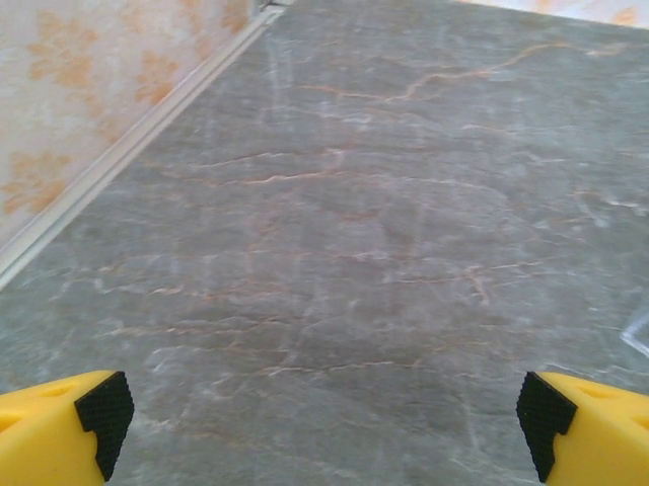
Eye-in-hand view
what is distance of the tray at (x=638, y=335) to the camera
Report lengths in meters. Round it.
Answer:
0.18 m
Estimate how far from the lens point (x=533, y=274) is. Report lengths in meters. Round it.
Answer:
0.20 m
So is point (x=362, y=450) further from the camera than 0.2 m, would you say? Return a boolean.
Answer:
false
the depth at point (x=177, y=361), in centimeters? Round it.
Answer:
18 cm
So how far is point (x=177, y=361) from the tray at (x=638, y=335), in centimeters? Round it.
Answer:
21 cm
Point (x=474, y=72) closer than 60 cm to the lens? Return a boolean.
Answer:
true
